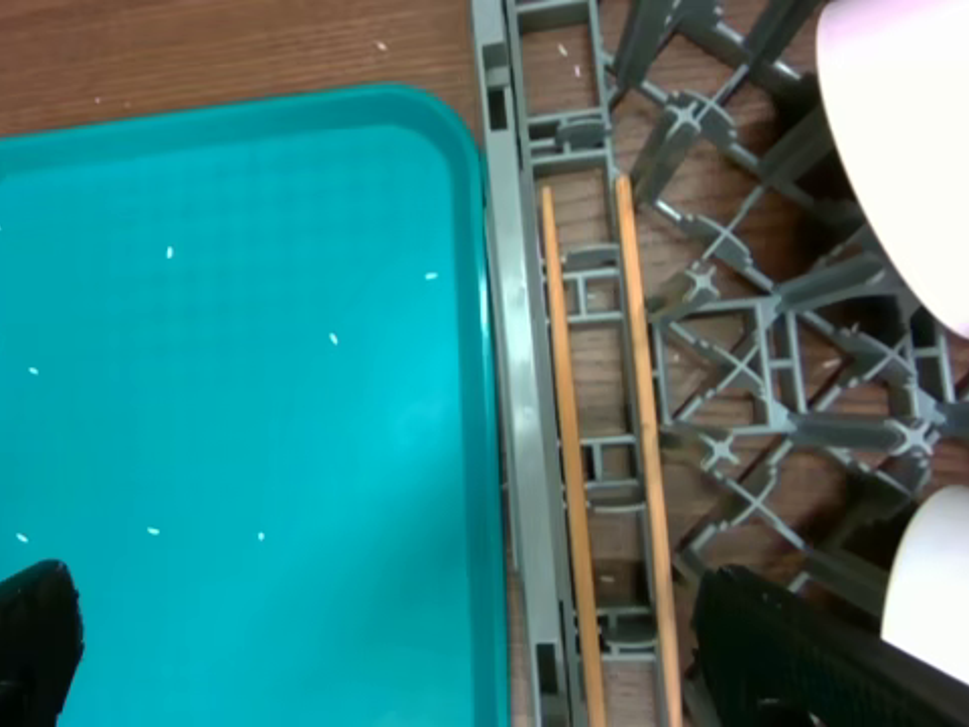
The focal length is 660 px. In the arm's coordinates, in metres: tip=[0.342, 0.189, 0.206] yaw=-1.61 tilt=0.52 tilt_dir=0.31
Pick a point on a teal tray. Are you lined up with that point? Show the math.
Teal tray: pixel (212, 417)
Where the gripper would land: (476, 463)
Gap right in the image ~ -0.131 m
Gap up in the image ~ 0.019 m
Image right, in the arm's axes = (cos(yaw), sin(yaw)) = (cos(-1.61), sin(-1.61)) = (-0.039, -0.999)
Image up, in the arm's axes = (-sin(yaw), cos(yaw)) = (0.999, -0.039)
Move = gap right * image right + gap up * image up = -0.131 * (-0.039, -0.999) + 0.019 * (0.999, -0.039) = (0.024, 0.130) m
New position = tip + move = (0.342, 0.189) + (0.024, 0.130) = (0.366, 0.319) m
Distance to move = sqrt(0.024**2 + 0.130**2) = 0.132 m
Lined up (within 0.02 m)? 0.132 >= 0.02, so no
